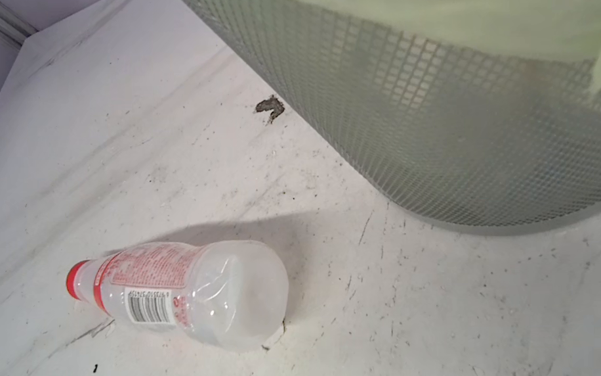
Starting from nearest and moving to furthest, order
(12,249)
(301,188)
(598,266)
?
(598,266) < (301,188) < (12,249)

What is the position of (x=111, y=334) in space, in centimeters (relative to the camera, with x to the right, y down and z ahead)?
(-14.3, 10.4, 35.8)

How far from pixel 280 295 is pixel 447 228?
10.3 centimetres

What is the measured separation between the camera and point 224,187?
360 mm

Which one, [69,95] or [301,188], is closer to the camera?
[301,188]

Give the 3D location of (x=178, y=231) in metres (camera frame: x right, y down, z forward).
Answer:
(-0.096, 0.031, 0.367)

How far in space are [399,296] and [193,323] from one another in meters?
0.11

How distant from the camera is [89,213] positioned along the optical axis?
444 mm

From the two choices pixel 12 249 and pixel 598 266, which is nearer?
pixel 598 266

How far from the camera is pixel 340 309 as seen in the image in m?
0.27

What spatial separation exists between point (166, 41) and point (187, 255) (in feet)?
1.08

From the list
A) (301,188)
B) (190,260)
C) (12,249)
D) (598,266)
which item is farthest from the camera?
(12,249)

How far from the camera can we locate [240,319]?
23.3 centimetres

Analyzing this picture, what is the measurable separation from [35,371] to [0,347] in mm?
66

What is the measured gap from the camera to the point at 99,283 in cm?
31.3

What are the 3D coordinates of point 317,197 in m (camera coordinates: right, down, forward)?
(0.013, 0.005, 0.307)

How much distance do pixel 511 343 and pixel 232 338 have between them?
0.14 m

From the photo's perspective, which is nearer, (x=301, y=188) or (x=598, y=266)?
(x=598, y=266)

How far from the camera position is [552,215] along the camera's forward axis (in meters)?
0.20

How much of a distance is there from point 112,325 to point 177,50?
272 mm

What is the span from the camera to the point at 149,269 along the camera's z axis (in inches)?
10.82

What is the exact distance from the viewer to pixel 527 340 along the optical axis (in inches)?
8.15

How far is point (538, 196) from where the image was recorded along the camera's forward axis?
0.18m
